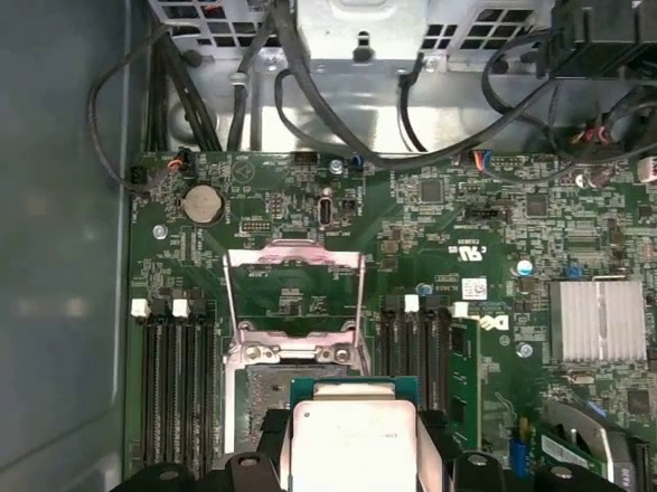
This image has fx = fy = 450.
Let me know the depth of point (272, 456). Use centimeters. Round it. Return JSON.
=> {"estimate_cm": 12}
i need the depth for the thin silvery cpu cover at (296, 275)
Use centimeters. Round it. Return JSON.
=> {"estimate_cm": 24}
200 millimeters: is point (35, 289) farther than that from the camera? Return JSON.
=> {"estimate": false}
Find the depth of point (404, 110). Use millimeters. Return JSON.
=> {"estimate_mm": 250}
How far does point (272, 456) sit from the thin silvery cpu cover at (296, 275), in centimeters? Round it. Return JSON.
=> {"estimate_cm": 13}
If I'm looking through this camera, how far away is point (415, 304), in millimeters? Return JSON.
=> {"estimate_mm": 220}
